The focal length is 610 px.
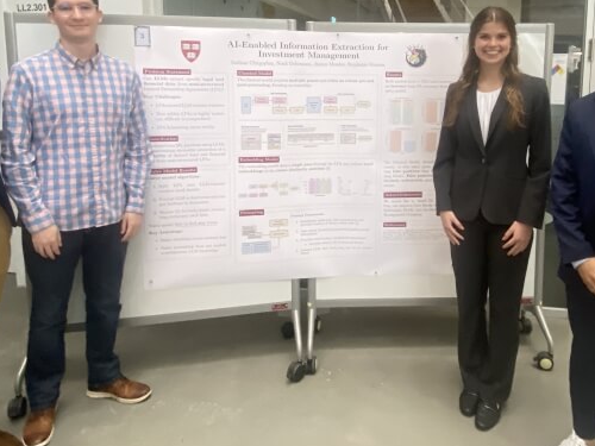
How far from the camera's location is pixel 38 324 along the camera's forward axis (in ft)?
7.75

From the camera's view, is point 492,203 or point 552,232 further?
point 552,232

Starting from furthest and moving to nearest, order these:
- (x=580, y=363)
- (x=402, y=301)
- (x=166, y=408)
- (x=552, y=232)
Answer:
(x=552, y=232) → (x=402, y=301) → (x=166, y=408) → (x=580, y=363)

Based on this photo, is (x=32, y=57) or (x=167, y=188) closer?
(x=32, y=57)

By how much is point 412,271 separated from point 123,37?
1.69 metres

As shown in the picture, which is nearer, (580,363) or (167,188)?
(580,363)

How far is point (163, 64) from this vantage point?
258cm

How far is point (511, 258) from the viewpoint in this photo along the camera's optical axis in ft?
7.60

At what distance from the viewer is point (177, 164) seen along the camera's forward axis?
268 centimetres

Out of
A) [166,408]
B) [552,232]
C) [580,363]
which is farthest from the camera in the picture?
[552,232]

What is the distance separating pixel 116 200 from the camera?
7.79 ft

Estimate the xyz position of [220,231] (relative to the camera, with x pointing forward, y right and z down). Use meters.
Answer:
(2.78, -0.35, 0.04)

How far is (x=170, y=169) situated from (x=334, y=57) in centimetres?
89

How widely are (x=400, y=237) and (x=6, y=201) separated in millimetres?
1718

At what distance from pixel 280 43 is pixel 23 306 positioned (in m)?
2.41

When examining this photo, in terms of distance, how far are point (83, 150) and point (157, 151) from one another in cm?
42

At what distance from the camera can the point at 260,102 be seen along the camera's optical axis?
2725 mm

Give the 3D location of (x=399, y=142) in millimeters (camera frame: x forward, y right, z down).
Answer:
(2851, 478, -380)

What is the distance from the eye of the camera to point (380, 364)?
9.67 ft

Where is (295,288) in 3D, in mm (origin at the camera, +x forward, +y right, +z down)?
(2990, -9, 322)

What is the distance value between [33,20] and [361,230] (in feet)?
5.48

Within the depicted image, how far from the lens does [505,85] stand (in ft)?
7.40

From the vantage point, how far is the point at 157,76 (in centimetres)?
258
